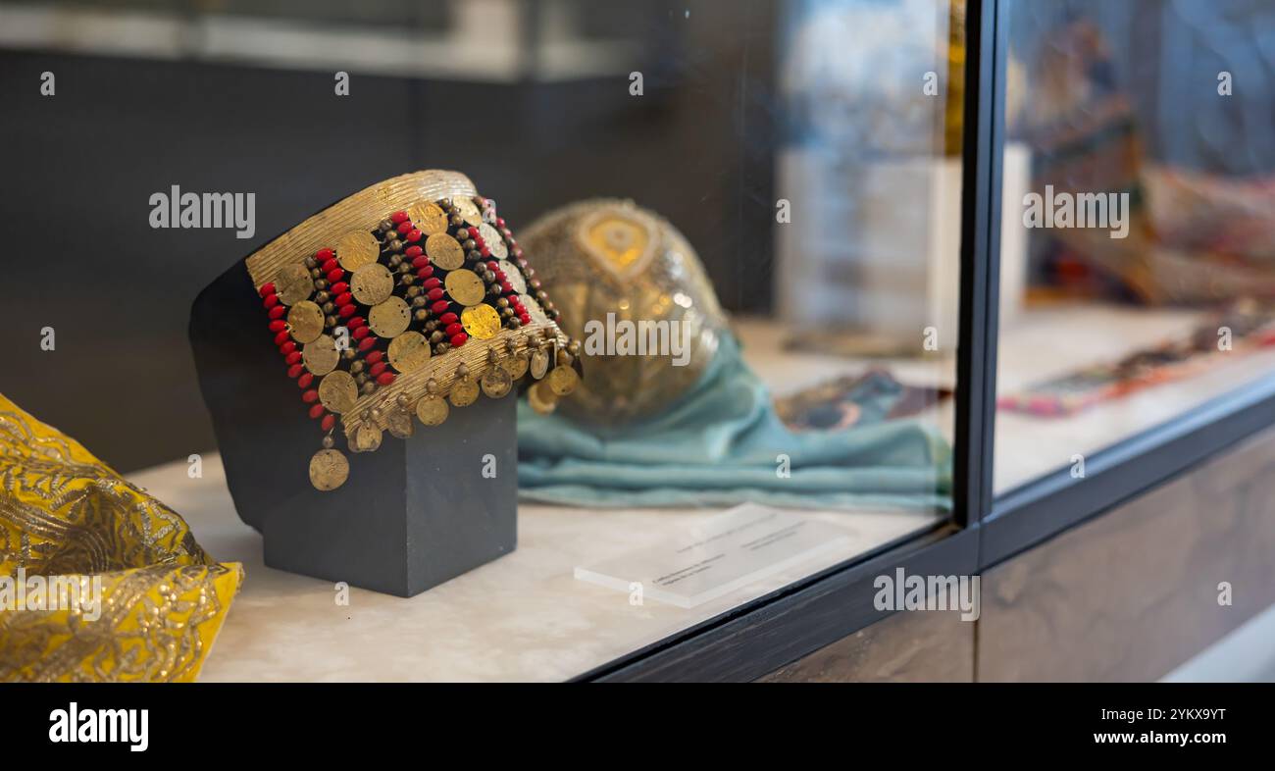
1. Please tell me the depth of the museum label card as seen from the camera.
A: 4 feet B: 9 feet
A: 4 feet
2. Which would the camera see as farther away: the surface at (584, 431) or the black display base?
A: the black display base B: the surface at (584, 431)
B: the surface at (584, 431)
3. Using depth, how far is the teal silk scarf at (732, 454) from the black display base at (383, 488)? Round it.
1 foot.
